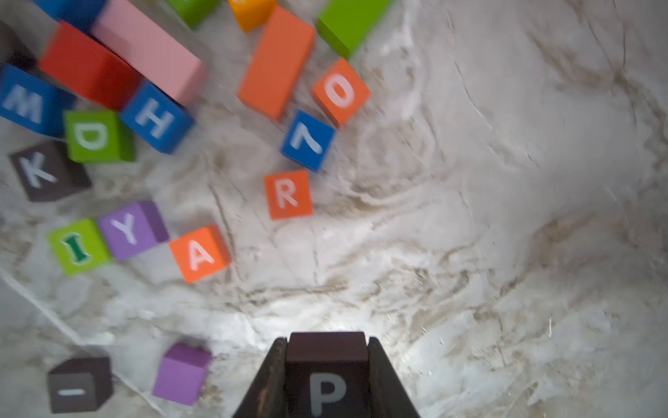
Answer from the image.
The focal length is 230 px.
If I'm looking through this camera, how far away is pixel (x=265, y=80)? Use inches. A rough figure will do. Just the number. 6
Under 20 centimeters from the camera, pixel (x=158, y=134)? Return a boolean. true
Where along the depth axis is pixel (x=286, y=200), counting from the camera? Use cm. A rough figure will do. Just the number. 16
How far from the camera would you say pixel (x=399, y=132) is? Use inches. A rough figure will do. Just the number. 7
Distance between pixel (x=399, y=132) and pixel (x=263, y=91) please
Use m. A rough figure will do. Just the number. 0.10
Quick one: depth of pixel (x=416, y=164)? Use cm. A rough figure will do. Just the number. 18
